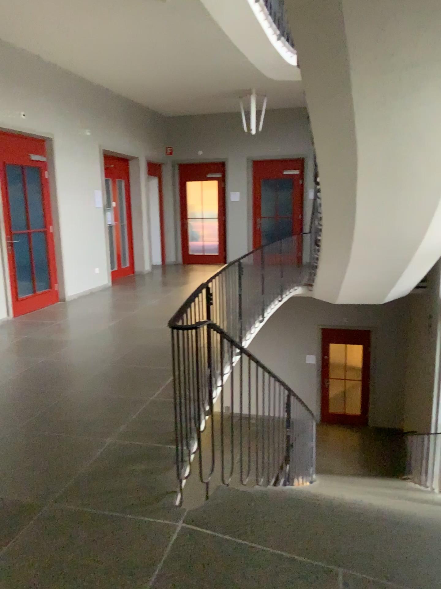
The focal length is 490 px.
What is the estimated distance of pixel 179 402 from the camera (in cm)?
245

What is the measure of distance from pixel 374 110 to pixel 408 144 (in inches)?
20.7

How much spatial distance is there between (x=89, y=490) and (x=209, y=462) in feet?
2.28

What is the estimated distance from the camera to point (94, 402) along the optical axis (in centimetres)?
357

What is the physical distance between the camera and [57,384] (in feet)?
12.9

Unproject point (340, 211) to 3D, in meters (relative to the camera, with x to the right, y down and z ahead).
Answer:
(1.18, -0.75, 4.77)

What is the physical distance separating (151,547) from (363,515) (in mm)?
1002

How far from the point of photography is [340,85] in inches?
138

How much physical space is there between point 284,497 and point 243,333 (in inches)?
99.6

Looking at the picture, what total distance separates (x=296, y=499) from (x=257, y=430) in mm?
804

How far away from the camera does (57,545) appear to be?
2096 millimetres

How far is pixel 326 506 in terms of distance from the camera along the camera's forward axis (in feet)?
7.70

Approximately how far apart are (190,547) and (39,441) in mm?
1382

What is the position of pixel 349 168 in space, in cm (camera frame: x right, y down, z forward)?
(116, -107, 433)

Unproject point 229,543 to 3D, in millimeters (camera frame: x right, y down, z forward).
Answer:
(44, 1095, 2088)

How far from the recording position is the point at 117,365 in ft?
14.3

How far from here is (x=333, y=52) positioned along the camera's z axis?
3268 mm

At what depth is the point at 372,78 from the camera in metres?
3.35
